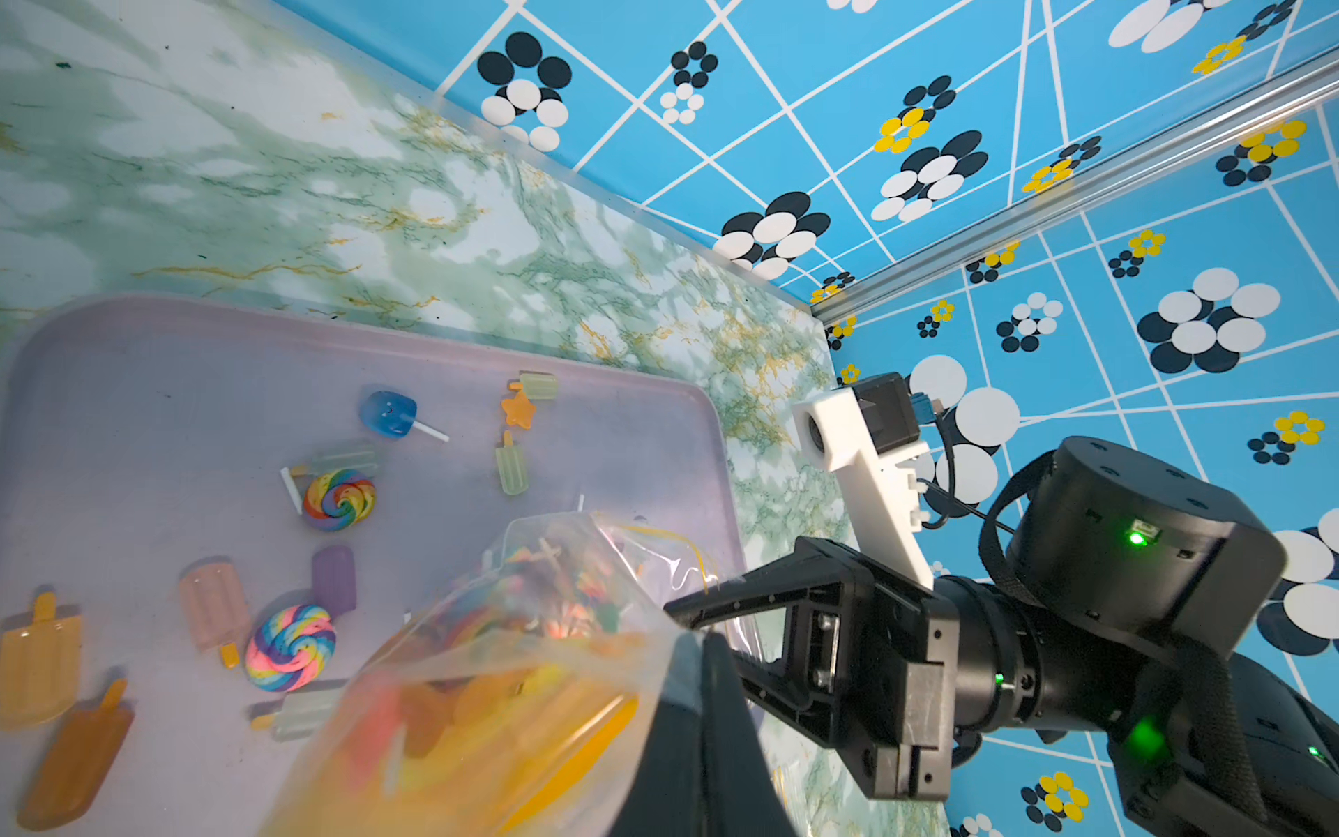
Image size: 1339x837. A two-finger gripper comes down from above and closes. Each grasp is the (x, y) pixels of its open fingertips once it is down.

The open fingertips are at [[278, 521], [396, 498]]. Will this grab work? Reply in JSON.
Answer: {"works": true}

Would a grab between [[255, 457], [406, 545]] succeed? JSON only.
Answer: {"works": true}

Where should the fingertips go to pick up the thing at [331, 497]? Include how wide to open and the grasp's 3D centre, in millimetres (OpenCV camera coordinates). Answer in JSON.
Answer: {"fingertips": [[291, 456], [384, 540]], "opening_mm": 52, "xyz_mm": [-160, 45, 213]}

